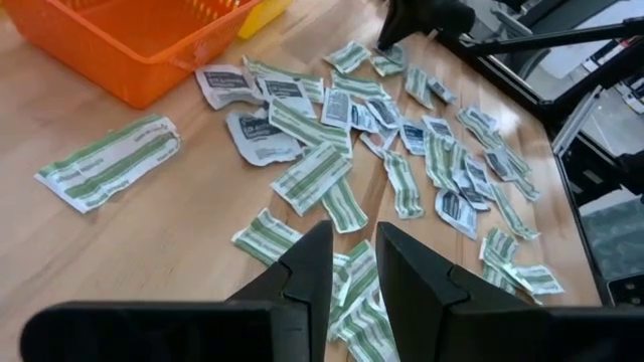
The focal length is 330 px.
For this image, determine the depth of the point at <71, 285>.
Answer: Depth: 16.0 centimeters.
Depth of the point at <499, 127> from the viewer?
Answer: Approximately 56.5 centimeters.
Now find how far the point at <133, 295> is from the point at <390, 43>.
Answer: I get 46.0 centimeters.
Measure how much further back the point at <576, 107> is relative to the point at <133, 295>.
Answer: Around 48.7 centimeters deeper.
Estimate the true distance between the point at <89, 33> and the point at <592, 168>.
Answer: My estimate is 91.3 centimeters.
